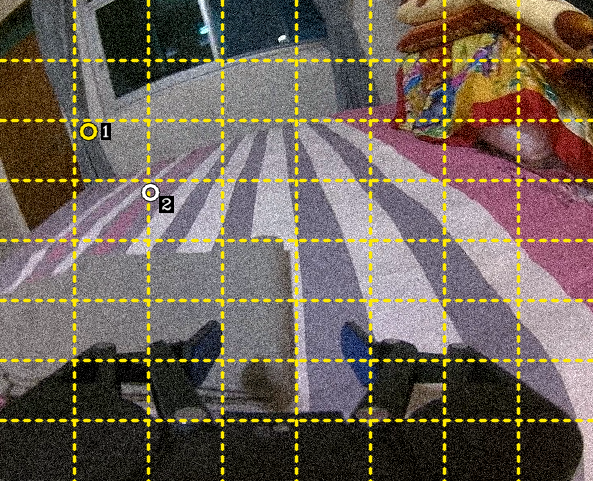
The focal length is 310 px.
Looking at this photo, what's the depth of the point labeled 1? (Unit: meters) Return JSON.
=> {"value_m": 1.71}
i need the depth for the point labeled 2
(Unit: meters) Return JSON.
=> {"value_m": 0.74}
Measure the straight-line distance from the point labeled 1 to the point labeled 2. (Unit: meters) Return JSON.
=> {"value_m": 1.60}
